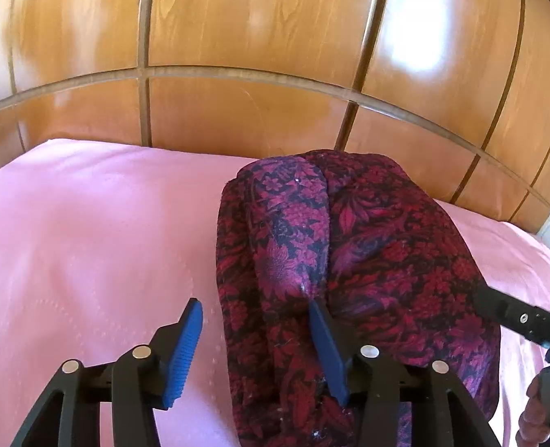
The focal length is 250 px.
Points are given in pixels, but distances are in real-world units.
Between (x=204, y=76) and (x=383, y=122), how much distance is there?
360mm

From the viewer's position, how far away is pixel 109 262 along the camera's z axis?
0.228 meters

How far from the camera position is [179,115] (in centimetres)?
43.7

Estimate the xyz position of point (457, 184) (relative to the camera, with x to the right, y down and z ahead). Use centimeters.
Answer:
(50.0, -11.4, 54.7)

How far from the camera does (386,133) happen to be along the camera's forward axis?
1.553 ft

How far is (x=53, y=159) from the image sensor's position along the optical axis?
0.351 metres

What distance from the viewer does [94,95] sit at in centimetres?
38.1

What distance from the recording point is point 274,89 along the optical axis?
416mm

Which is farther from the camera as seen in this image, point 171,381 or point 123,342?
point 123,342

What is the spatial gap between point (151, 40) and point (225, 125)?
0.774ft

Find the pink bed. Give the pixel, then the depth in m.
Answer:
(72, 255), 0.221 m

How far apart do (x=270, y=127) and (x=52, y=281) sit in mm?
439

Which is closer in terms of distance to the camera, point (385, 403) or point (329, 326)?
point (385, 403)

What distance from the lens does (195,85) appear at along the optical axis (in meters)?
0.404

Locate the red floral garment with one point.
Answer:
[358, 280]

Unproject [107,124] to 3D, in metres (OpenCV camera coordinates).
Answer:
(-0.359, -0.226, 0.430)

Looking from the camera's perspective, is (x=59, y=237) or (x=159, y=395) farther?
(x=59, y=237)

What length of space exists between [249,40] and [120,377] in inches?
18.72

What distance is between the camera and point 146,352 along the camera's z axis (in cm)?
6.9
